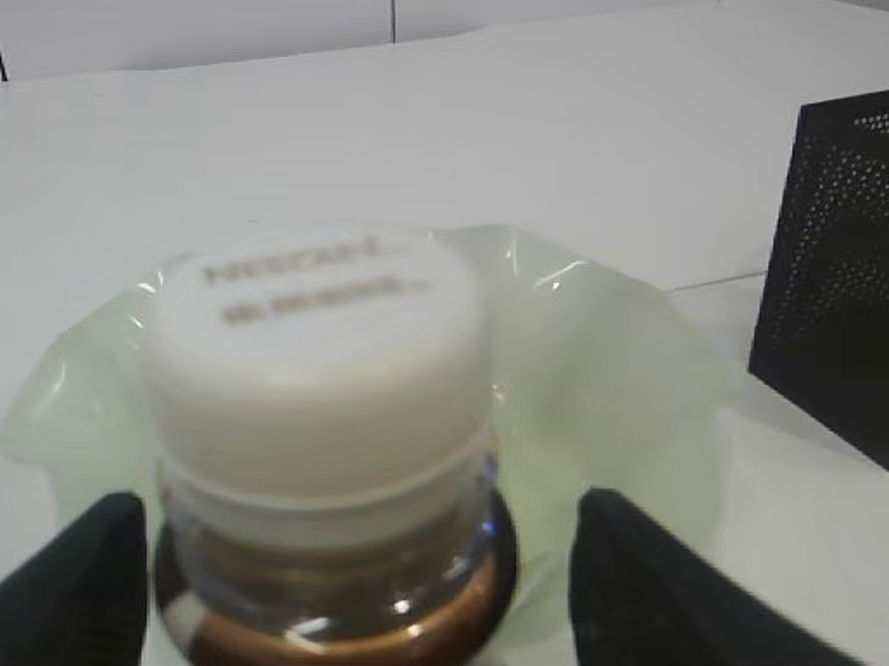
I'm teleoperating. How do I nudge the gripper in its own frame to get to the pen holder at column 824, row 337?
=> Right 16.7 centimeters, down 4.0 centimeters and forward 18.3 centimeters.
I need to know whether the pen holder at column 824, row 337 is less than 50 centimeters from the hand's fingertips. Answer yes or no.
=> Yes.
